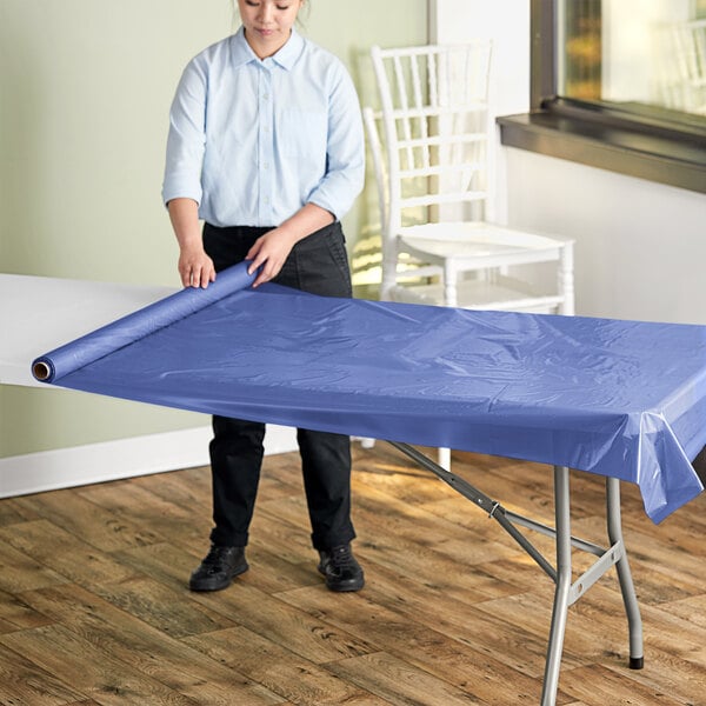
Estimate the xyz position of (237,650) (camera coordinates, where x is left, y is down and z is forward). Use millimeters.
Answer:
(234, 599, 4378)

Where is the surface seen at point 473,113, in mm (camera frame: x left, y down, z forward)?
(-359, -712, 6455)

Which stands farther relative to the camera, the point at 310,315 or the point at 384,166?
the point at 384,166

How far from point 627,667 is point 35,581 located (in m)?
1.46

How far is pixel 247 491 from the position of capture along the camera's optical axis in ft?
16.0

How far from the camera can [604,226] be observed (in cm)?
615

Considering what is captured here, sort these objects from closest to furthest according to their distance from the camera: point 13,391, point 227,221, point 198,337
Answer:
point 198,337 < point 227,221 < point 13,391

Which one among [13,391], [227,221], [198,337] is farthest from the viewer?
[13,391]

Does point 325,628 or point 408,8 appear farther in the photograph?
point 408,8

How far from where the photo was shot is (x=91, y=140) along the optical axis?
5.71 metres

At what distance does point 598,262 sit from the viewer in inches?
244

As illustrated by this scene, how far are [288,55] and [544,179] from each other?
2072 millimetres

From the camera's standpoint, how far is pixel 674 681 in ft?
13.5

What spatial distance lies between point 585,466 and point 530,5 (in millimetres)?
3637

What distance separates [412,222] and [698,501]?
136 centimetres

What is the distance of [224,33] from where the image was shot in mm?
5869

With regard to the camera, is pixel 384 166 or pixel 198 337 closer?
pixel 198 337

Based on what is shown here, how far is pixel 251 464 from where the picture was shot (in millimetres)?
4855

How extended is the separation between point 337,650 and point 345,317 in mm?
727

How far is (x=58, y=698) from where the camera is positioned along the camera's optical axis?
13.4ft

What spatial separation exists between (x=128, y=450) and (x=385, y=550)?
1.11 metres

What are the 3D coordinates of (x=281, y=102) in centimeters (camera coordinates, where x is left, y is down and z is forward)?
(15, -52, 454)

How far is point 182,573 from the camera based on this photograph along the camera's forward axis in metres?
5.00
